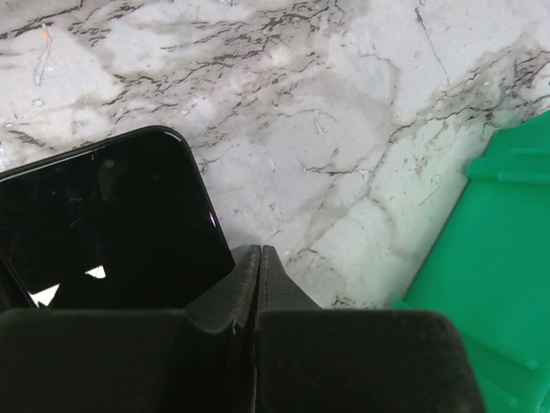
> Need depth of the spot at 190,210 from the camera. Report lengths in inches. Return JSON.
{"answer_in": 5.3}
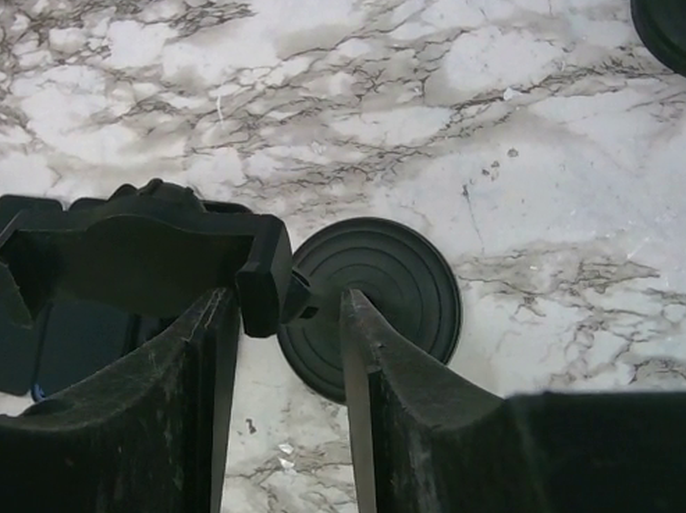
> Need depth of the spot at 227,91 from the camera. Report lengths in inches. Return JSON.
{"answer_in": 15.0}
